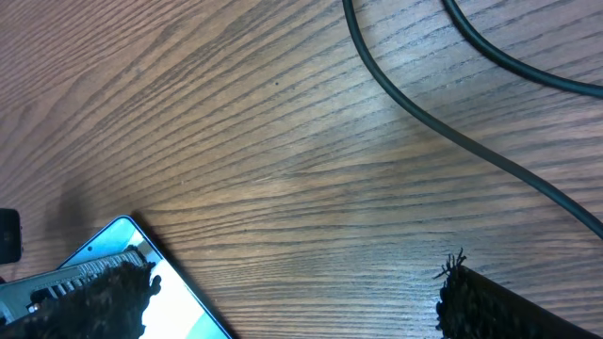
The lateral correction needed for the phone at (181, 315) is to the left.
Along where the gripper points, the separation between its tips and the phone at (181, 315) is 10.1 cm.
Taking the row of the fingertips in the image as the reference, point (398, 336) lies below it.
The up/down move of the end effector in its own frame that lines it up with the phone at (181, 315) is 13.9 cm down.
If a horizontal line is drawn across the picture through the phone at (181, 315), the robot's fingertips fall above it.
